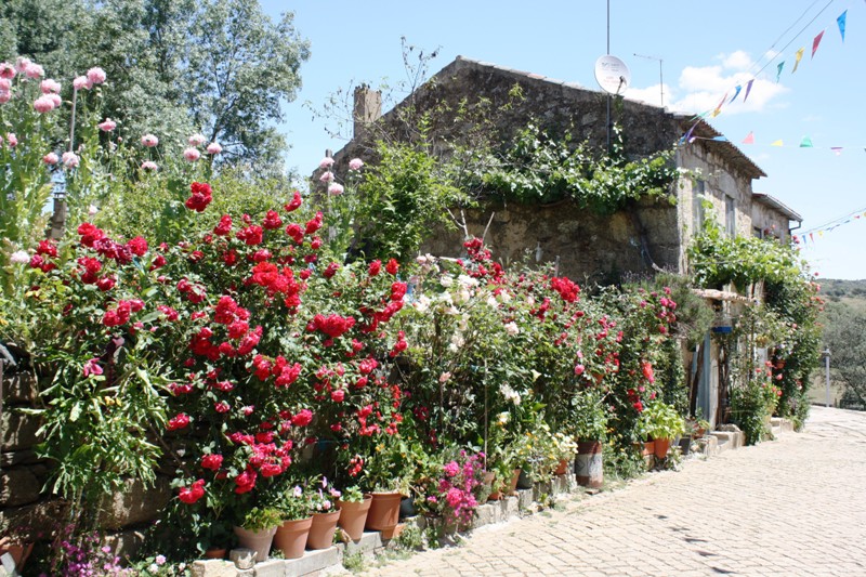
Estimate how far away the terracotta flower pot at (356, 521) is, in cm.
450.0
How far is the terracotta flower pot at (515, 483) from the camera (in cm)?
595.3
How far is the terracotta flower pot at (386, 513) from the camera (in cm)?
471.9
